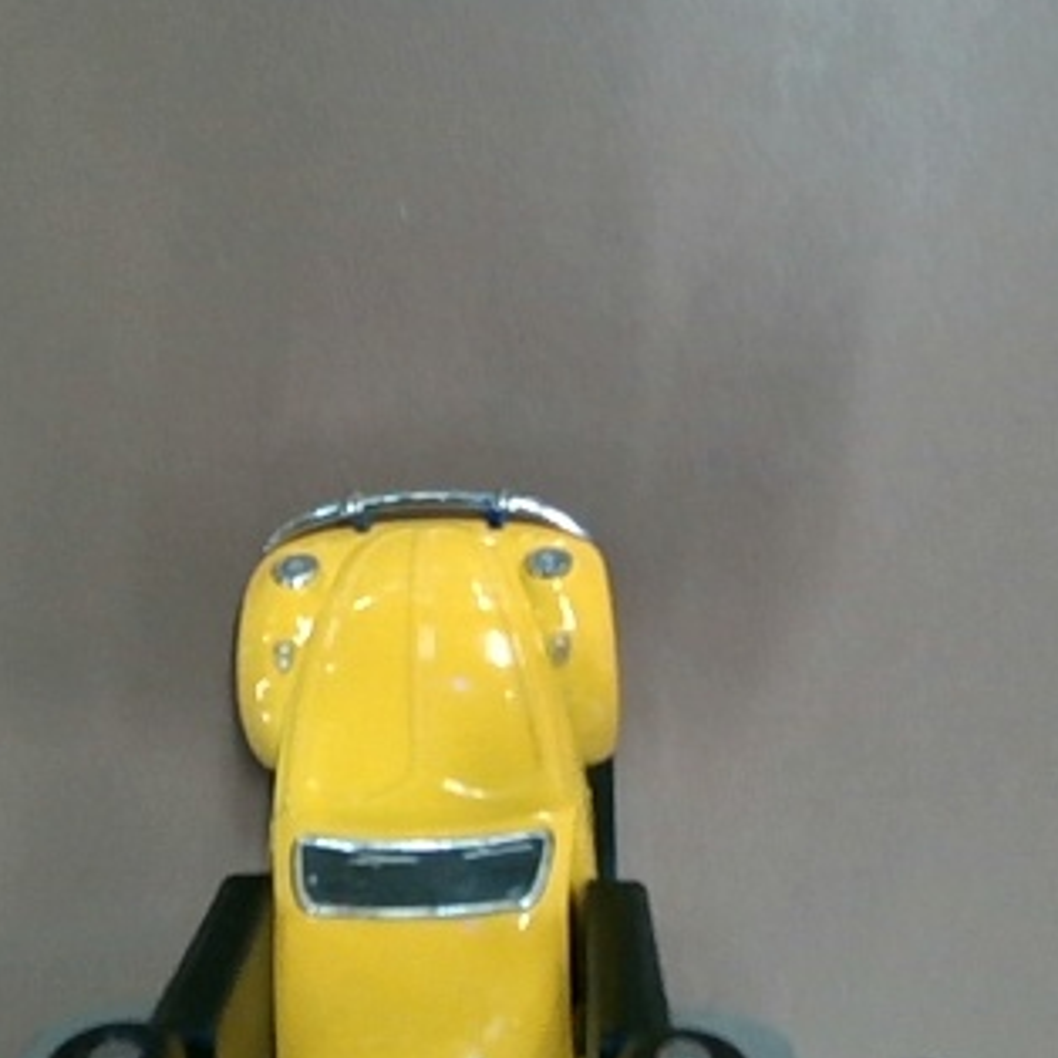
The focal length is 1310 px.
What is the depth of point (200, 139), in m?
0.17
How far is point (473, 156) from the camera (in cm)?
17.0
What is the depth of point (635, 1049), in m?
0.12
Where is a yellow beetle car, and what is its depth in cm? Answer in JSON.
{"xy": [426, 641], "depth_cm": 15.1}
